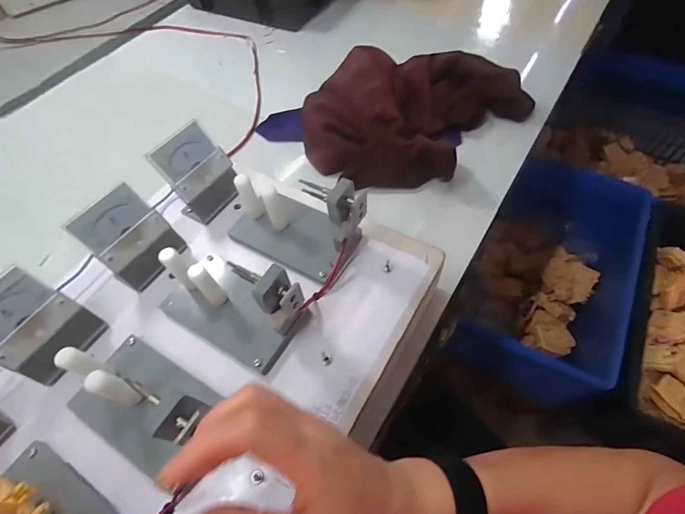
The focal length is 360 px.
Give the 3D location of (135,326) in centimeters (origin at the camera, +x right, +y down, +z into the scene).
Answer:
(-18.6, 6.4, 32.6)

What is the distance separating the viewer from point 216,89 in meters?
0.64

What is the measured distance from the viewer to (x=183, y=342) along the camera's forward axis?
316 millimetres

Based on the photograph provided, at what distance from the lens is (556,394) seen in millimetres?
725

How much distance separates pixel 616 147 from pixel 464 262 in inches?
52.11

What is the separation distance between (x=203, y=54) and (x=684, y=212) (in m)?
1.04

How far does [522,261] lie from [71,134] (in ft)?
3.38

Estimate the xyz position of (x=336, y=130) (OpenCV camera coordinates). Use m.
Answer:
(-0.007, -0.166, 0.483)

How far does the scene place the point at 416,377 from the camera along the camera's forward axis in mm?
362

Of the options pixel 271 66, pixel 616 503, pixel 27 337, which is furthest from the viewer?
pixel 271 66

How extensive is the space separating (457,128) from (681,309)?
26.62 inches

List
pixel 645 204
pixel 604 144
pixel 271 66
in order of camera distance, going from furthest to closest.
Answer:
pixel 604 144 → pixel 645 204 → pixel 271 66

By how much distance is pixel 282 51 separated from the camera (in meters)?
0.68

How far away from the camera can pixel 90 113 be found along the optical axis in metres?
0.64

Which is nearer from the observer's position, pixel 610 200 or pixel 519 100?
pixel 519 100

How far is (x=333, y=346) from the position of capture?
11.99 inches

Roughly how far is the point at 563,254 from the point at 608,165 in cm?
57.3

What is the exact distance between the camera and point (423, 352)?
374mm

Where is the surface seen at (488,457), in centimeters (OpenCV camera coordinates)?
(10.4, 14.3, 24.6)

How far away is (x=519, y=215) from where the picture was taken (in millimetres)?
1029

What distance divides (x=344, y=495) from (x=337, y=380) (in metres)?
0.11

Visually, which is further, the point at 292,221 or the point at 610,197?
the point at 610,197

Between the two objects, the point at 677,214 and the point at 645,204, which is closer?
the point at 677,214
